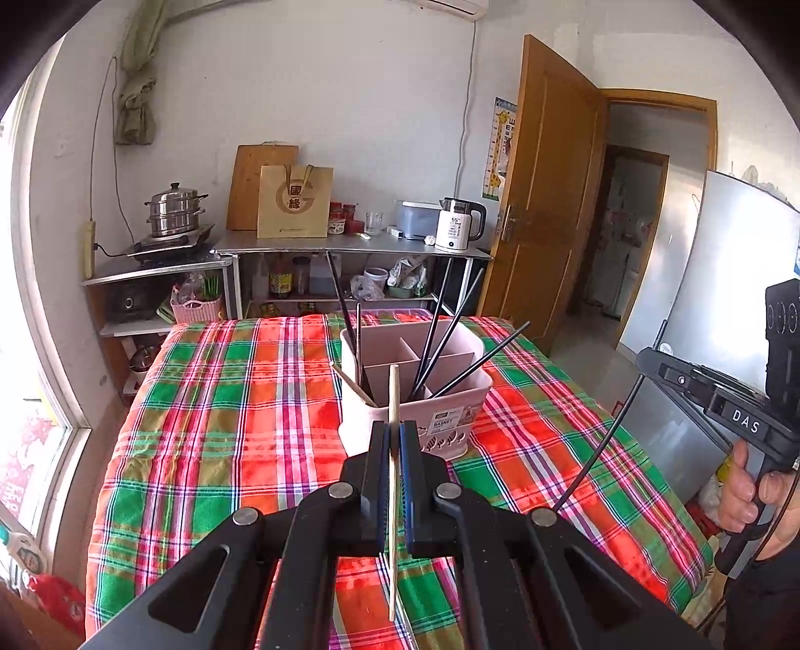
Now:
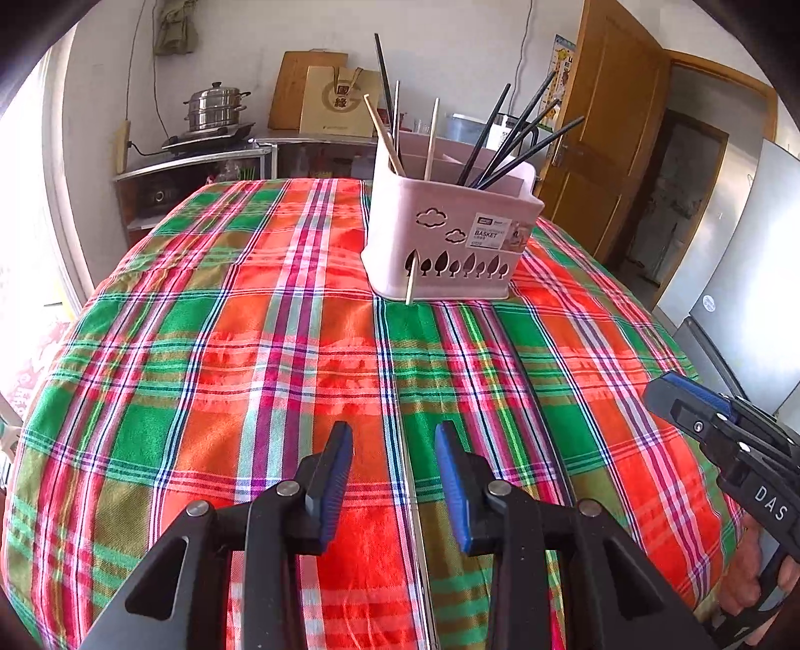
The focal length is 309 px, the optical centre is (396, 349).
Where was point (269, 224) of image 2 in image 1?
[251, 397]
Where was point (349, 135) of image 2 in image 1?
[305, 237]
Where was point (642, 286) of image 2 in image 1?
[602, 324]
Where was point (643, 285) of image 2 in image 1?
[603, 322]
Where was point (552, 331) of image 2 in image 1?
[506, 476]
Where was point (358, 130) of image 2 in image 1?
[314, 231]
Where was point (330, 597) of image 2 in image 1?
out of view
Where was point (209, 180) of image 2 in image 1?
[175, 289]
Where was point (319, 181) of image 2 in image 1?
[285, 326]
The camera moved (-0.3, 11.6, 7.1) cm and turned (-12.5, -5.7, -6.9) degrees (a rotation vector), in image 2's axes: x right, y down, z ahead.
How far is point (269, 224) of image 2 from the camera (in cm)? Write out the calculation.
Match in image 1: (251, 397)
Lens distortion: too large to triangulate
Depth: about 34.4 cm
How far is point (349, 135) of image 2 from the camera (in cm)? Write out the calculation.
Match in image 1: (305, 237)
Lens distortion: too large to triangulate
Depth: about 104.8 cm
